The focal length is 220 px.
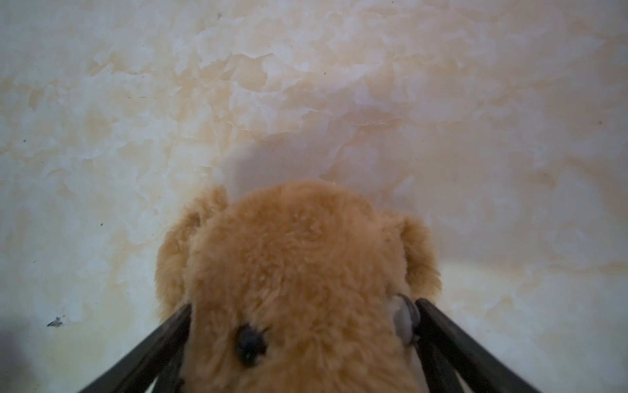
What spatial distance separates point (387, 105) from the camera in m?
0.156

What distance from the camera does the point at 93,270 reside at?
0.172 meters

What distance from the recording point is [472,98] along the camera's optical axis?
0.149m

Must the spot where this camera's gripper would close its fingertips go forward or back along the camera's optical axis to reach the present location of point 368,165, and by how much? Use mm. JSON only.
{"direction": "forward", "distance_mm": 59}

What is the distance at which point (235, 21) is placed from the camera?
0.589 ft

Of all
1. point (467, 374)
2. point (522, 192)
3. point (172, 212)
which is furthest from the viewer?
point (172, 212)

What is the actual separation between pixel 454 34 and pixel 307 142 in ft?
0.412

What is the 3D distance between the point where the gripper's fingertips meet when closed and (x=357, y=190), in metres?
0.084

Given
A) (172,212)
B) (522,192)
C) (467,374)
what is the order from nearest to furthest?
(467,374), (522,192), (172,212)

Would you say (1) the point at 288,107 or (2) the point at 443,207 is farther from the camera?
(1) the point at 288,107

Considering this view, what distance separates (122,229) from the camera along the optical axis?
0.566 ft

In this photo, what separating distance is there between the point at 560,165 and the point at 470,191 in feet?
0.181

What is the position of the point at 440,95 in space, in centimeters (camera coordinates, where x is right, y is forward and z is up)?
(9.4, 15.2, 5.9)

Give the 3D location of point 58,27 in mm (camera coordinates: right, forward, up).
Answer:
(-229, 204, 138)

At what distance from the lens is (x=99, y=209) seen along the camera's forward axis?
0.581ft

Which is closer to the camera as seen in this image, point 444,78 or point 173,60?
point 444,78

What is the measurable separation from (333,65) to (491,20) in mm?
112

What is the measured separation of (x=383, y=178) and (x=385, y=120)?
0.039 meters

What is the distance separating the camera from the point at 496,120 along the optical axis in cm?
14.6

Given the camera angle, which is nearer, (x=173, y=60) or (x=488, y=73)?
(x=488, y=73)

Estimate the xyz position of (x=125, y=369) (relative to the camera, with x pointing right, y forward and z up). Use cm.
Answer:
(-5.0, 6.2, -4.8)

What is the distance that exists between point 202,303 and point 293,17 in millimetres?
190

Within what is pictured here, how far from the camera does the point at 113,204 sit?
176 mm

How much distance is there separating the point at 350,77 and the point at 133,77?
181 millimetres

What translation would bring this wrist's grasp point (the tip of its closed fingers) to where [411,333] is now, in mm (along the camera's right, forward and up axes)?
(38, -19, 3)

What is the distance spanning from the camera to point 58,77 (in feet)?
0.648

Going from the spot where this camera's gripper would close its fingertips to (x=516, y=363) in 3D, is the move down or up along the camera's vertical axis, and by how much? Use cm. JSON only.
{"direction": "down", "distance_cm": 4.8}
